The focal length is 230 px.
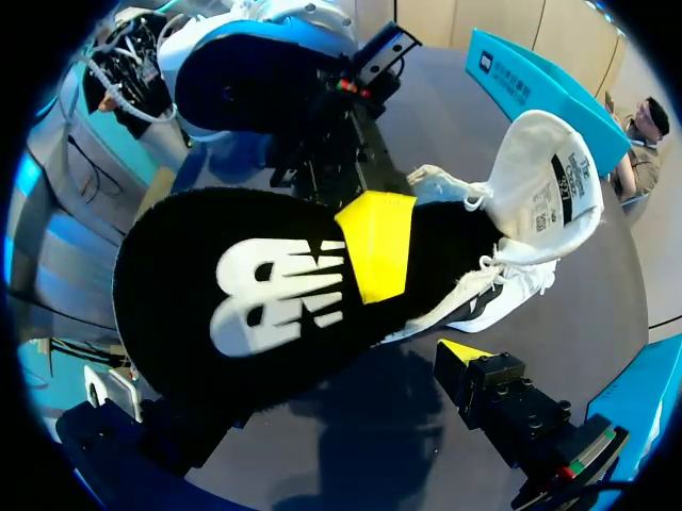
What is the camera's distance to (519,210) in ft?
0.333

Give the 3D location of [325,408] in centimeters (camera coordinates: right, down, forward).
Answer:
(-2.8, 13.3, 17.2)

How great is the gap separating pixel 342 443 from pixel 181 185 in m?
0.435

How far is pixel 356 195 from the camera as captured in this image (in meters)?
0.073

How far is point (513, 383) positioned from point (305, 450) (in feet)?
0.653

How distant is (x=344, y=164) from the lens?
0.079m

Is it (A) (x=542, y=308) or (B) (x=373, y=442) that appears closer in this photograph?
(B) (x=373, y=442)

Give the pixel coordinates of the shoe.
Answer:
(544, 180)

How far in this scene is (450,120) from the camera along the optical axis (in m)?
0.290

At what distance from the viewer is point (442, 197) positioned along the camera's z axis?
12.4 cm

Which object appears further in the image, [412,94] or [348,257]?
[412,94]

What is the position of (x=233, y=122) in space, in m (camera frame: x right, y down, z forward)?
(-0.066, -0.076, 0.091)

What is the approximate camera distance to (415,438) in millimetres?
155

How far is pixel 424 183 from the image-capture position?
11.5 centimetres

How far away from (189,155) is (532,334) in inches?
23.87

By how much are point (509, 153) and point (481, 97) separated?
0.420m

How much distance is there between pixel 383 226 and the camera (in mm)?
73

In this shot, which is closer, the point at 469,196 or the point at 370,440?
the point at 469,196
